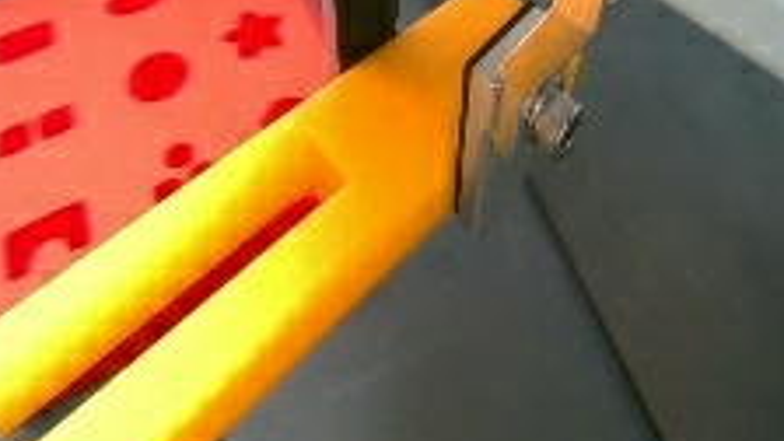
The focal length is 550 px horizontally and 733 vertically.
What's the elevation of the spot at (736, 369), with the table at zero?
Measured up from the table, the spot at (736, 369) is at 0.04 m.
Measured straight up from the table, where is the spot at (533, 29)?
The spot at (533, 29) is 0.21 m above the table.
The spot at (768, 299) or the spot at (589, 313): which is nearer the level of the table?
The one that's lower is the spot at (589, 313).
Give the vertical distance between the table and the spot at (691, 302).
Measured up from the table, the spot at (691, 302) is at 0.04 m.
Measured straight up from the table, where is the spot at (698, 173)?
Measured up from the table, the spot at (698, 173) is at 0.07 m.
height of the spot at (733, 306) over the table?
Measured up from the table, the spot at (733, 306) is at 0.05 m.
